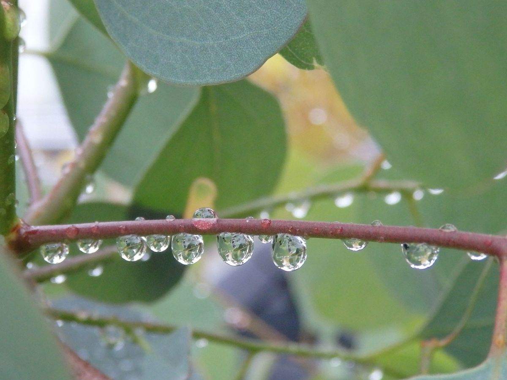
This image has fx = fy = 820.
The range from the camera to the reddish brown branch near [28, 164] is 10 centimeters.
